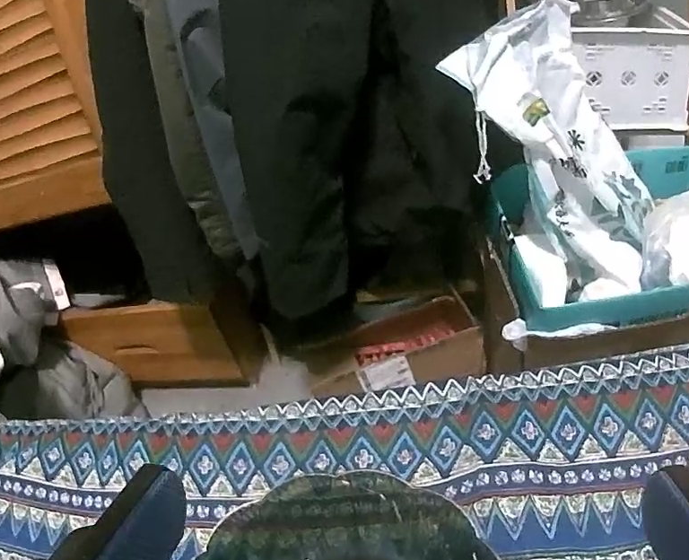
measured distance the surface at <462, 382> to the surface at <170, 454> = 27.8 centimetres
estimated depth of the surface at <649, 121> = 72.7 centimetres
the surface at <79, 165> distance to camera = 72.9 centimetres
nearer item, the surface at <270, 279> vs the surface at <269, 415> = The surface at <269, 415>
